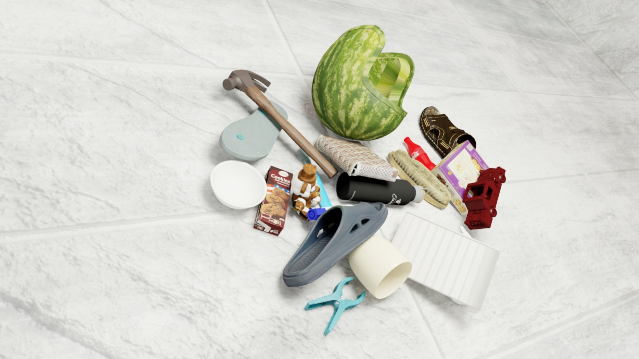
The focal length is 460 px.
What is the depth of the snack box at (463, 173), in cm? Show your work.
Edge pixels: (433, 168), (466, 214)
True size across the view ≈ 14.6 cm
Size in pixels = sqrt((466 - 433)^2 + (214 - 168)^2) = 57 px
Depth = focal length * true size / size in pixels = 460 * 14.6 / 57 = 117.8 cm
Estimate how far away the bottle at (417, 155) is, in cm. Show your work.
Edge pixels: (403, 140), (435, 165)
True size across the view ≈ 10.7 cm
Size in pixels = sqrt((435 - 403)^2 + (165 - 140)^2) = 41 px
Depth = focal length * true size / size in pixels = 460 * 10.7 / 41 = 120.0 cm
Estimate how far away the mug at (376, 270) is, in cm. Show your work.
Edge pixels: (361, 244), (398, 288)
True size across the view ≈ 11.2 cm
Size in pixels = sqrt((398 - 361)^2 + (288 - 244)^2) = 57 px
Depth = focal length * true size / size in pixels = 460 * 11.2 / 57 = 90.4 cm
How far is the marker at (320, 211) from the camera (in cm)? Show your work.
Edge pixels: (308, 210), (341, 206)
True size across the view ≈ 6.9 cm
Size in pixels = sqrt((341 - 308)^2 + (210 - 206)^2) = 33 px
Depth = focal length * true size / size in pixels = 460 * 6.9 / 33 = 96.2 cm
